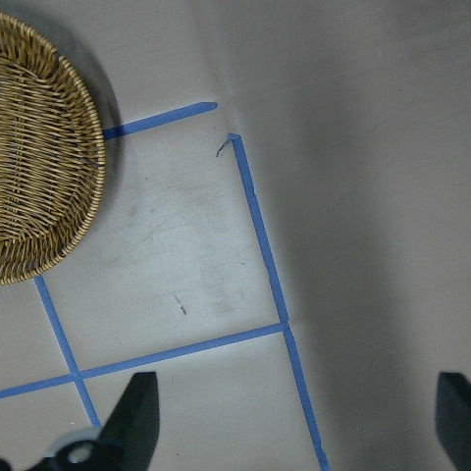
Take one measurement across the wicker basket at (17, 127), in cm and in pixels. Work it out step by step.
Actual size ≈ 23.4 cm
Opposite edges: (19, 22), (19, 281)
Size in the image = 281 - 22 = 259 px
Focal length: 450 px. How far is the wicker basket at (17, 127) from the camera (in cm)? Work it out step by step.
Distance from the camera = focal length × actual size / size in the image = 450 × 23.4 / 259 = 40.7 cm
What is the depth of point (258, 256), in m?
0.467
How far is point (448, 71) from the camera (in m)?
0.423
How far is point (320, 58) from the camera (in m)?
0.423
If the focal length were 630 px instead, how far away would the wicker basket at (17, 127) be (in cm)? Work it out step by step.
Distance from the camera = focal length × actual size / size in the image = 630 × 23.4 / 259 = 56.9 cm
